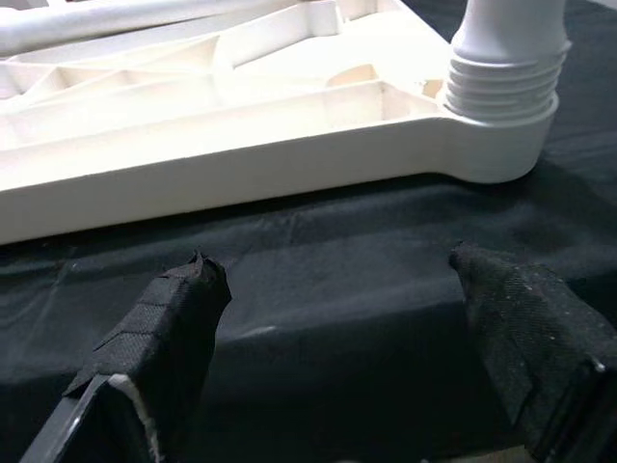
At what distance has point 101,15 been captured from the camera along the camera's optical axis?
0.381 meters

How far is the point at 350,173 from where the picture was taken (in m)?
0.203

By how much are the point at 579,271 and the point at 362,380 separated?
95 millimetres

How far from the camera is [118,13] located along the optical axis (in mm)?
379

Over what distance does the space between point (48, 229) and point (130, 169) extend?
0.217ft

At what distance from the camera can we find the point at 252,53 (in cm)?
35.0

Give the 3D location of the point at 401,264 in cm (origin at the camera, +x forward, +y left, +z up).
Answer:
(16.9, -3.9, -1.4)

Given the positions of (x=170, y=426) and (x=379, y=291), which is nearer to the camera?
(x=170, y=426)

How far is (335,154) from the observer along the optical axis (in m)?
0.194

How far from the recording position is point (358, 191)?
0.692ft

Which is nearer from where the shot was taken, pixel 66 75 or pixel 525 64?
pixel 525 64

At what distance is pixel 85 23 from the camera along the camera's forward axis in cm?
38.3

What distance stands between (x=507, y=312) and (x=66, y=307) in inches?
7.26

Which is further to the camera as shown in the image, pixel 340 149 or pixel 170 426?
pixel 340 149

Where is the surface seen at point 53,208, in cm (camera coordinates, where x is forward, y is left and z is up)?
(20.0, 13.2, 1.1)

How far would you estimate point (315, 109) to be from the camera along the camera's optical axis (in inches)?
8.62

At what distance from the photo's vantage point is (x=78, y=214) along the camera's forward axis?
0.205m

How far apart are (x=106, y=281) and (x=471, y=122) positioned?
0.187m

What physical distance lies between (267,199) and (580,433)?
17.4 cm

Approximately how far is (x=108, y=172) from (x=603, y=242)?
220mm

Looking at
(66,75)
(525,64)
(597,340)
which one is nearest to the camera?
(597,340)

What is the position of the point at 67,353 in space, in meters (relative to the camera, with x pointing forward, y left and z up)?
(0.162, 0.101, -0.051)

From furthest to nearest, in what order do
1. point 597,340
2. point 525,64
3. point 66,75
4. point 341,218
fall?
point 66,75
point 341,218
point 525,64
point 597,340
